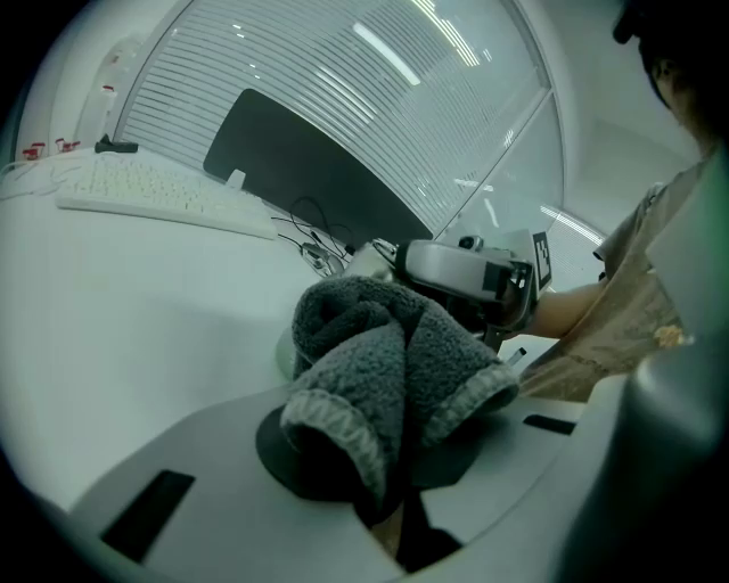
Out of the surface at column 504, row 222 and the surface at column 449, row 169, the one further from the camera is the surface at column 504, row 222.
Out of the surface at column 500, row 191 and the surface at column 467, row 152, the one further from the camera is the surface at column 500, row 191.
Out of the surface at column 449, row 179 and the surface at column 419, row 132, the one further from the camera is the surface at column 449, row 179.
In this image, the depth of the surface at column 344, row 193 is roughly 48 centimeters.
